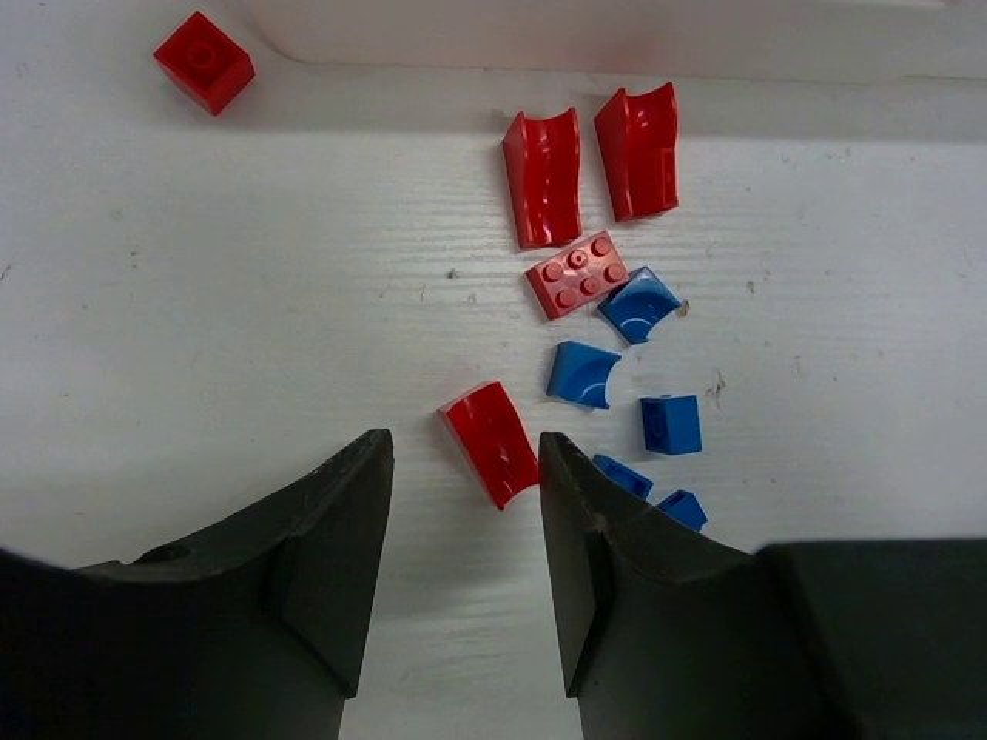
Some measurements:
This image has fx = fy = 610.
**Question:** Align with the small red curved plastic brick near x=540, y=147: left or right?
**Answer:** The small red curved plastic brick near x=540, y=147 lies to the gripper's right.

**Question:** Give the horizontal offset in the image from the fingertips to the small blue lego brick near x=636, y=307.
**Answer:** Measured left/right from the fingertips, the small blue lego brick near x=636, y=307 sits 4.6 cm to the right.

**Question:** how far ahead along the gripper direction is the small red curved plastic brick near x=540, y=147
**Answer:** Along the gripper's pointing direction, the small red curved plastic brick near x=540, y=147 lies ahead of the fingertips by 6.7 cm.

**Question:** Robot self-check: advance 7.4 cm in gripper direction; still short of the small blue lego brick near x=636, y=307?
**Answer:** no

